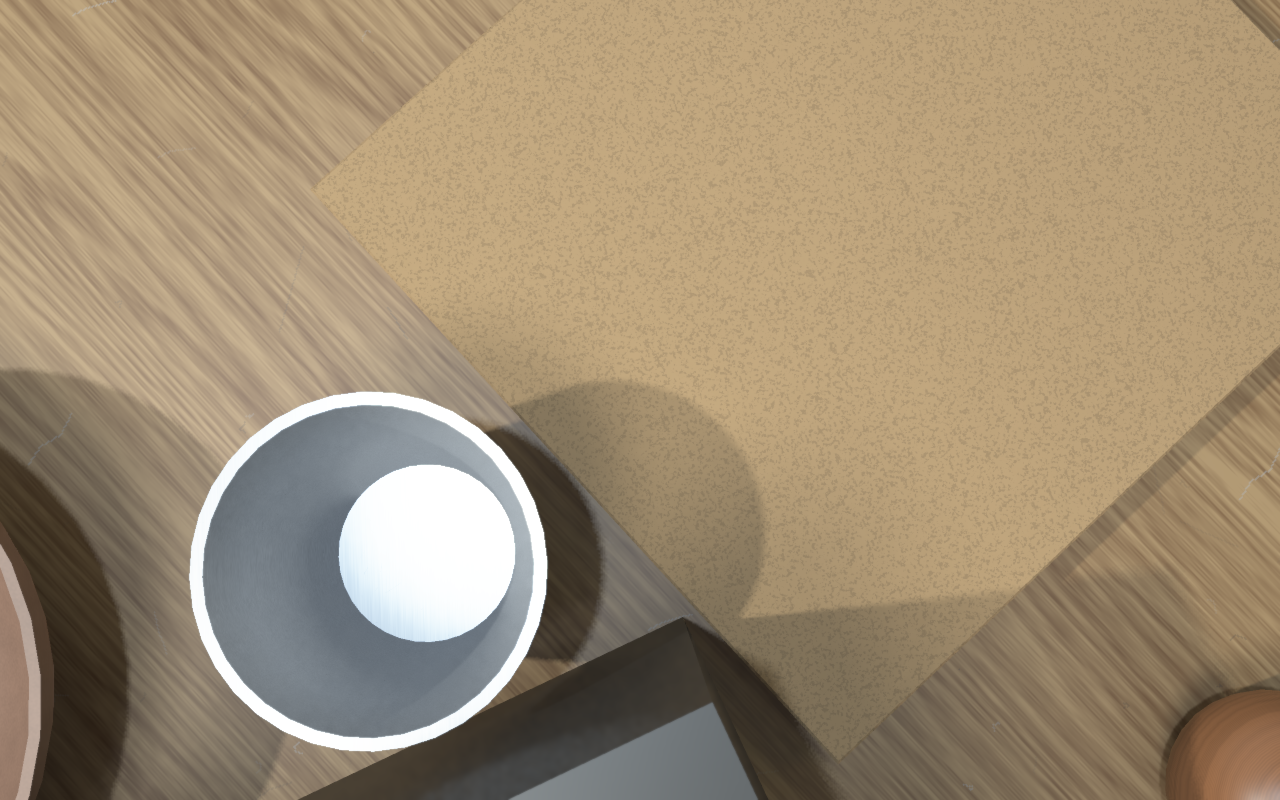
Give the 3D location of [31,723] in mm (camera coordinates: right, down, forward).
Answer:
(-155, 82, 352)

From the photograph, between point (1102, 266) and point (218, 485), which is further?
point (1102, 266)

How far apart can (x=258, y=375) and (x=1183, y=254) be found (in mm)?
279

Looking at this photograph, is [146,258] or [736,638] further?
[146,258]

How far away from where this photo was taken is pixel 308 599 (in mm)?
386

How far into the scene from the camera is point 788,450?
39.9 cm

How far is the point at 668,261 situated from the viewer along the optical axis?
40.3 cm

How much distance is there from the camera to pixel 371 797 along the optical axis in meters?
0.340

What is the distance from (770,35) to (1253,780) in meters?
0.246

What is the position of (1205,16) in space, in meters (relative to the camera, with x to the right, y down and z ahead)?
(0.167, -0.113, 0.408)

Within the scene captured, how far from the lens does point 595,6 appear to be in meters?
0.408

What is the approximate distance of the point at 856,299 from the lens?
0.402m

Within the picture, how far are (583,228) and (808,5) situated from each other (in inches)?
3.70

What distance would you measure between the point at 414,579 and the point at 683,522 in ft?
0.277

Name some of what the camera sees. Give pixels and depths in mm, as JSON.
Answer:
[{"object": "cup", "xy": [368, 571], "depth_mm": 416}]

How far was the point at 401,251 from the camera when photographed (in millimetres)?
403

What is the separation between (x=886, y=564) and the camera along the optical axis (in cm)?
39.7

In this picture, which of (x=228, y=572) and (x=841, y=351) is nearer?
(x=228, y=572)
